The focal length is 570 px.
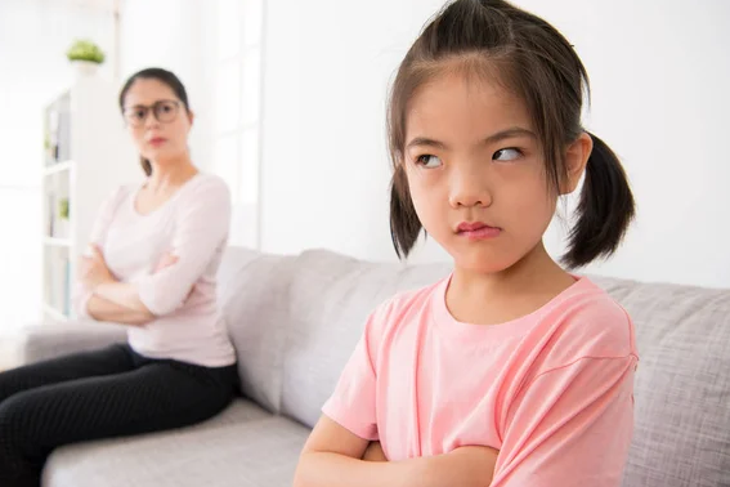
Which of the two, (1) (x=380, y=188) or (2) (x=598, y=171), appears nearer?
(2) (x=598, y=171)

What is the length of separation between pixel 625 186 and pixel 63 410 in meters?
1.28

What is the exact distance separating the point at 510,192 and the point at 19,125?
3941 mm

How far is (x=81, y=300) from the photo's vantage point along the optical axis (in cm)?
163

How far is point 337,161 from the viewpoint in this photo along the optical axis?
198 cm

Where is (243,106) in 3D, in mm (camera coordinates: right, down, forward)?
(-567, -644, 2665)

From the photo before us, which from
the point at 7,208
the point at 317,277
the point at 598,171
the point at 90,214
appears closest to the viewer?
the point at 598,171

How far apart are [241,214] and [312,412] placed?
1482 millimetres

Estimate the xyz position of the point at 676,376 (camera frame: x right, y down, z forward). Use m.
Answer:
(0.40, 0.17, 0.72)

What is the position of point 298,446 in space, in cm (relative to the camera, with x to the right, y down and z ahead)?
(-16, 48, 136)

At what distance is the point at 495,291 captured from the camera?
589 mm

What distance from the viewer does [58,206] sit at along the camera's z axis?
338cm

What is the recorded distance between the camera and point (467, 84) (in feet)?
1.72

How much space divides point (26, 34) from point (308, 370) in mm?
3441

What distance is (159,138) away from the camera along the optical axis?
5.52 ft

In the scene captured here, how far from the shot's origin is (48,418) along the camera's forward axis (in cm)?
130

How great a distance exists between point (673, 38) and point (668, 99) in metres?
0.11

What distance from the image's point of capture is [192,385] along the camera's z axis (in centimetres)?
148

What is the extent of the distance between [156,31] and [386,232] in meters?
2.60

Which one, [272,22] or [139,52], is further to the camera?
[139,52]

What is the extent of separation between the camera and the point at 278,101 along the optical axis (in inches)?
93.1

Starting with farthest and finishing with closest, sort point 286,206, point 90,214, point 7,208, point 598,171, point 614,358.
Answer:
point 7,208 → point 90,214 → point 286,206 → point 598,171 → point 614,358

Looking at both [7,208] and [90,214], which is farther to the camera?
[7,208]
